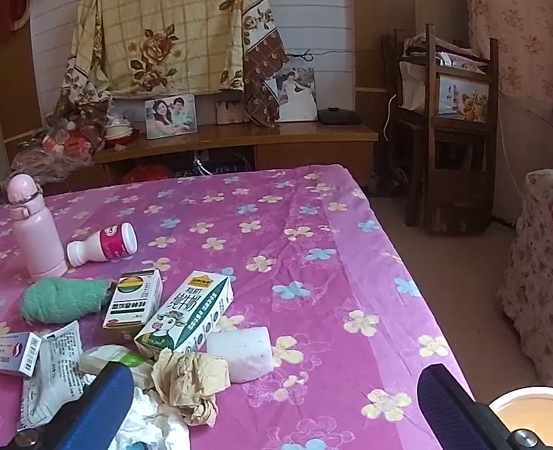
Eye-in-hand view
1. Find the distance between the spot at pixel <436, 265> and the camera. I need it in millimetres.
About 1209 mm.
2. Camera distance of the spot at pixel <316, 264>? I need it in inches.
About 17.8 in.
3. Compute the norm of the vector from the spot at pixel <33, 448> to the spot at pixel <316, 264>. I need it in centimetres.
About 41.5 cm.
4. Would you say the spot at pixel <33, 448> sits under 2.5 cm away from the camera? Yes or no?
No.
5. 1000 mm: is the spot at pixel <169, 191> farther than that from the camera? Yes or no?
No.
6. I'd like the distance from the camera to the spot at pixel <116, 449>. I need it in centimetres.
About 18.9 cm.
